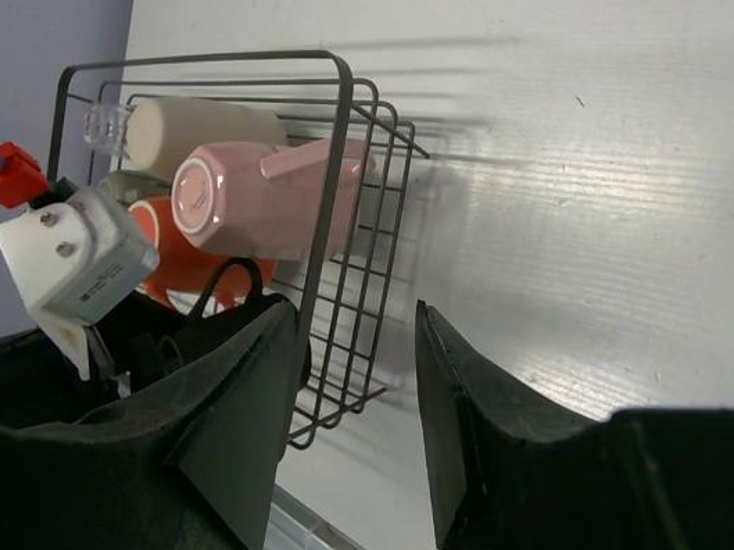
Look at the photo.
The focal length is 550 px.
Identify whichever of the surface at (702,385) and the surface at (448,313) lies farther from the camera.
=> Of the surface at (702,385) and the surface at (448,313), the more remote from the camera is the surface at (448,313).
From the camera's point of view, is the surface at (207,400) or the surface at (305,115) farther away?
=> From the camera's viewpoint, the farther of the surface at (305,115) and the surface at (207,400) is the surface at (305,115).
please estimate depth for the surface at (380,147)
Roughly is fine.
=> The distance between the lens and the surface at (380,147) is 41 centimetres.
Nearer to camera: the surface at (131,386), or the surface at (355,42)?
=> Weighing the surface at (131,386) against the surface at (355,42) for camera distance, the nearer is the surface at (131,386).
